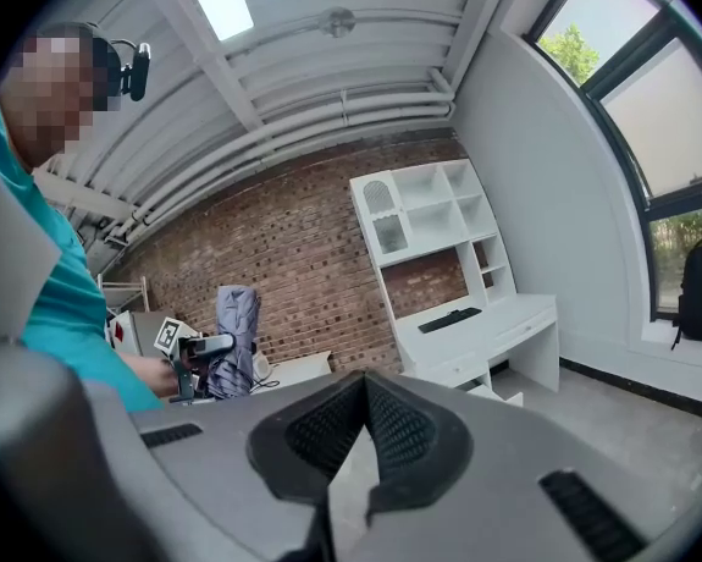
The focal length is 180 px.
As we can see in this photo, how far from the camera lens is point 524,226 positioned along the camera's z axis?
1.131 metres

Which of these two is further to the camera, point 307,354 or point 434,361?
point 307,354

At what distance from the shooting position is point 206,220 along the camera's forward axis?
1.678m

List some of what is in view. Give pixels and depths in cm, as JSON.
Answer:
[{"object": "umbrella", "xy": [236, 335], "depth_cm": 30.5}]

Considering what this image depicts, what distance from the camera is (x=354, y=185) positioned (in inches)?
48.23

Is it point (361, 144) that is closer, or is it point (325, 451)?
point (325, 451)

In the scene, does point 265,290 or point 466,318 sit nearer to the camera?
point 466,318

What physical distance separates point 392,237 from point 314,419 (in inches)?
47.87

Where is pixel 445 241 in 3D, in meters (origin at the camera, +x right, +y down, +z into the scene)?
(0.728, -0.313, 1.324)

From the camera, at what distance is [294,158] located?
163.0 cm

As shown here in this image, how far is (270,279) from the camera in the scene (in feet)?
5.199

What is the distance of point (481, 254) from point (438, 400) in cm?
179.0

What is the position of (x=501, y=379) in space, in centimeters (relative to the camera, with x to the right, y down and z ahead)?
(133.7, 88.7, 124.5)

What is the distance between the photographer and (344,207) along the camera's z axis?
1.559 meters

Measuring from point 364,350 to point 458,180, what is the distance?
67.44 inches

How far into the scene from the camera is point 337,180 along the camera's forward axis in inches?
62.13

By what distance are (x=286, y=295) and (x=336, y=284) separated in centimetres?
45.0

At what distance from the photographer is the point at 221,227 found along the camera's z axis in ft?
5.431
